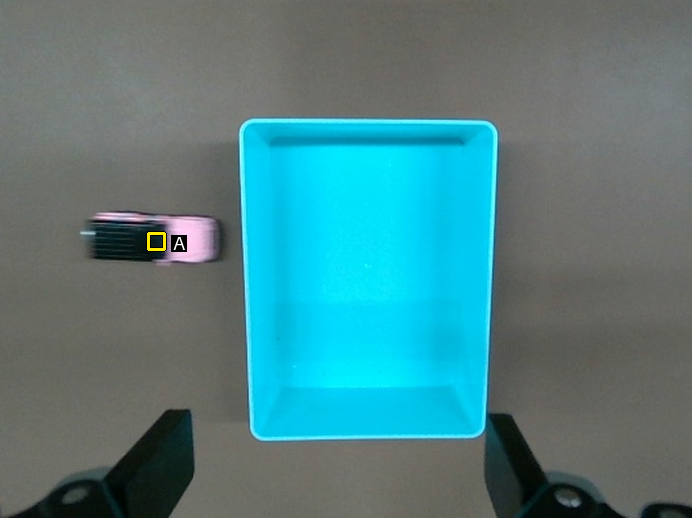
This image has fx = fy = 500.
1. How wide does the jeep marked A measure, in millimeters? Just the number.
49
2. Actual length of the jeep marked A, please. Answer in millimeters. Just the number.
145
